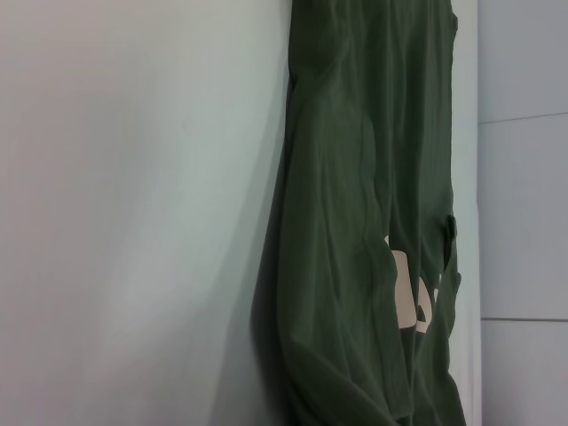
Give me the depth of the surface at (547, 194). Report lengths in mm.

The camera is 960 mm from the surface at (547, 194).

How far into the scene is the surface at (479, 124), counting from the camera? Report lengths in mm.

The depth is 1061 mm.

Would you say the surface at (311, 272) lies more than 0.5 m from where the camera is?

no

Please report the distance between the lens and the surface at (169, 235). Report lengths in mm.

It's 164 mm away.

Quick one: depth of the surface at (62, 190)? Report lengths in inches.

5.1 in or so.

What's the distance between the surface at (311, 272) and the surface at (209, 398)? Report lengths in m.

They're about 0.073 m apart.

